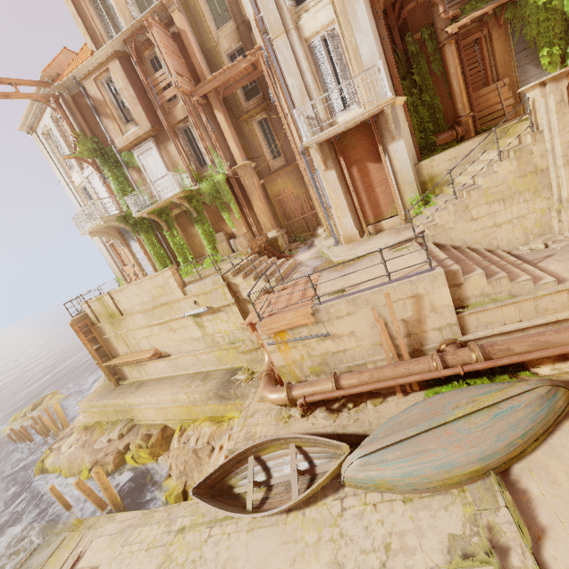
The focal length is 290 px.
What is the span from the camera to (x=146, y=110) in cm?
1623

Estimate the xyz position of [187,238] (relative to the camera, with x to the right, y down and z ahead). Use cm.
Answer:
(-649, -304, 1901)

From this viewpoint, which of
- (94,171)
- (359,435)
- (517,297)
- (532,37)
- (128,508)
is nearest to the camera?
(517,297)

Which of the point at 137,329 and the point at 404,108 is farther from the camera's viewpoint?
the point at 137,329

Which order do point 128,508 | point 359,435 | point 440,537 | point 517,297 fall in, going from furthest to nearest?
point 128,508 → point 359,435 → point 517,297 → point 440,537

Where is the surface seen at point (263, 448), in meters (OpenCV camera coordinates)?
(-0.64, 5.10, 8.88)

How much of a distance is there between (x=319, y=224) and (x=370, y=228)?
229 inches

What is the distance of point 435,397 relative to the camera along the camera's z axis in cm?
678

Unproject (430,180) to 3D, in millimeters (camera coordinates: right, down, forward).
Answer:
(5727, -4080, 11254)

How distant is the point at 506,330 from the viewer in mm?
7302

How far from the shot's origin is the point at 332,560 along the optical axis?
6063mm

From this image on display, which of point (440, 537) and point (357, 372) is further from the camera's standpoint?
point (357, 372)

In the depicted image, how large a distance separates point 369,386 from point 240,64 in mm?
15650

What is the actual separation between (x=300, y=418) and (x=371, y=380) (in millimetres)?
2808

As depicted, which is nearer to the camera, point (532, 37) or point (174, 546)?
point (174, 546)

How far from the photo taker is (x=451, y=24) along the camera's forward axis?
35.2 ft

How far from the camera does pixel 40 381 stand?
148ft

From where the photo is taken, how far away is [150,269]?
21.0 m

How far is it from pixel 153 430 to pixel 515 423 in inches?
620

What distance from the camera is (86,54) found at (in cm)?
1586

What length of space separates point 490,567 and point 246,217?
16.7 meters

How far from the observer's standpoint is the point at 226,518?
336 inches

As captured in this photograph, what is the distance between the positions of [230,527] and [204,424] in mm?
5255
